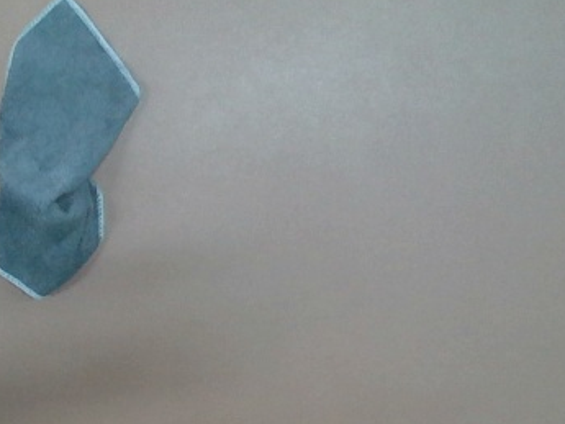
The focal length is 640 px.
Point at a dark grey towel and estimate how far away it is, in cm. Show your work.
Location: (69, 95)
Endpoints: (19, 288), (89, 20)
Apparent size = sqrt((89 - 19)^2 + (288 - 20)^2) = 277 px
Physical size: about 25.3 cm
Depth = focal length * physical size / apparent size = 640 * 25.3 / 277 = 58.5 cm
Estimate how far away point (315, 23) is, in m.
0.562
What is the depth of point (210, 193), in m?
0.595
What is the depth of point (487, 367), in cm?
63.0
